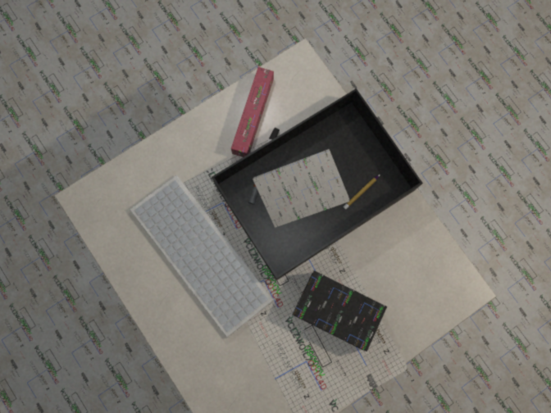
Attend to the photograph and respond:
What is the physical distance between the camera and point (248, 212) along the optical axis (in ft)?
4.282

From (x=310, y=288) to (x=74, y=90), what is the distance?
124.7cm

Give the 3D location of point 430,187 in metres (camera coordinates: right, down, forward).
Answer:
(0.527, -0.066, 1.949)

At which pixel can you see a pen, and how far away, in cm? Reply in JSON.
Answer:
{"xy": [361, 192], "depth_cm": 130.6}

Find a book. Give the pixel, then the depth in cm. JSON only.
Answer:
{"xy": [302, 188], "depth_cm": 124.6}

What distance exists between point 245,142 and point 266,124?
0.279 feet

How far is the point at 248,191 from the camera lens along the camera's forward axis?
1.314 metres

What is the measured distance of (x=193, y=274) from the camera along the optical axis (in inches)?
49.90

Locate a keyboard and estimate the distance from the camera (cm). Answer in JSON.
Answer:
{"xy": [202, 256], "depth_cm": 127.5}

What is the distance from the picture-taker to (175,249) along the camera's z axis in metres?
1.278

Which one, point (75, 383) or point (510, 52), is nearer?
point (75, 383)

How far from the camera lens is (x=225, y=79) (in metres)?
2.019

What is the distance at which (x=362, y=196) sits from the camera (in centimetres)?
131.3

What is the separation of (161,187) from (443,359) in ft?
3.612

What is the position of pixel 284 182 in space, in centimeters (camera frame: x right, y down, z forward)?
(1.9, -5.2, 124.6)

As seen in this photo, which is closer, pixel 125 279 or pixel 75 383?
pixel 125 279

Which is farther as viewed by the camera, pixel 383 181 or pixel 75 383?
pixel 75 383

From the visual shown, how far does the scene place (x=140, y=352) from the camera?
1.844m

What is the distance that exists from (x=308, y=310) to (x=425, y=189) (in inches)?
35.87

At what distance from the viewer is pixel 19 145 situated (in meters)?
1.970

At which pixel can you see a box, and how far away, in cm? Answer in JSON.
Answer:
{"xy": [339, 310], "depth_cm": 120.0}
